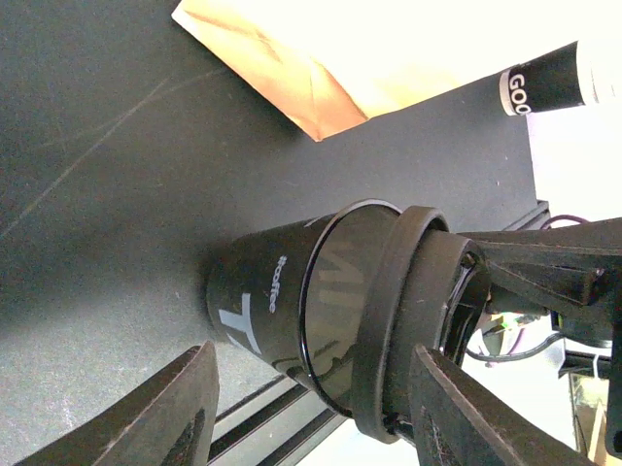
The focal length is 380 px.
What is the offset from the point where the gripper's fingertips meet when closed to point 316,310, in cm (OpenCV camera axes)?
(0.1, -0.8, 3.1)

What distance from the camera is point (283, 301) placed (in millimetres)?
136

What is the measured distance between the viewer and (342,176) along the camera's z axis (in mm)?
290

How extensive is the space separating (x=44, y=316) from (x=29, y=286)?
1.3cm

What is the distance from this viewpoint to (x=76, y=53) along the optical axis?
6.61 inches

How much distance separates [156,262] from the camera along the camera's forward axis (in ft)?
0.62

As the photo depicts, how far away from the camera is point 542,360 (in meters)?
0.61

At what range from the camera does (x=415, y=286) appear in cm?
11.7

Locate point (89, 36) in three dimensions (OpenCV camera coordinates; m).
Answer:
(-0.101, -0.091, 0.172)

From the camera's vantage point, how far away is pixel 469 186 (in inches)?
17.48

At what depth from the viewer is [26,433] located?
15.0cm

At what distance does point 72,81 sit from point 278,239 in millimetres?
116

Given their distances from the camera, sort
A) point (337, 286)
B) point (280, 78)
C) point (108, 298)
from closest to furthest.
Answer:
point (337, 286) < point (108, 298) < point (280, 78)

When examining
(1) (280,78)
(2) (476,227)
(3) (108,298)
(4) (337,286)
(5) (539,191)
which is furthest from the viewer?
(5) (539,191)

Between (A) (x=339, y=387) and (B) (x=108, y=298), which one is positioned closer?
(A) (x=339, y=387)

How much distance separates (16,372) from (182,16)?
182mm

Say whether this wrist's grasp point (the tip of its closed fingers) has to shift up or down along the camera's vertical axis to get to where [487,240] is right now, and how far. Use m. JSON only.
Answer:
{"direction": "up", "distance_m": 0.031}

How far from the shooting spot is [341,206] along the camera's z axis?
0.29 meters

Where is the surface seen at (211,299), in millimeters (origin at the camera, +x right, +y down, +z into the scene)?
(-51, 33, 195)

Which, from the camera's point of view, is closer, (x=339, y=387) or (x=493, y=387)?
(x=339, y=387)

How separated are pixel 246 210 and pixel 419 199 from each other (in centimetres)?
19.9

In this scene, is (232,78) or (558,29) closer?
(558,29)

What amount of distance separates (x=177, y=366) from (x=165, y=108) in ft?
0.52

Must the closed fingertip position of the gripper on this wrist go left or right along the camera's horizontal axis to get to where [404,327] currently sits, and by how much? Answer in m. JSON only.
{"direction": "right", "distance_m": 0.027}

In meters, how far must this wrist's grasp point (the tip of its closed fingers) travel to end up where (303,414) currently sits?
0.18

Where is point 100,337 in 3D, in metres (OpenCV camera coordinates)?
(-0.095, 0.046, 0.170)

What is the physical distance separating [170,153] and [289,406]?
0.553 ft
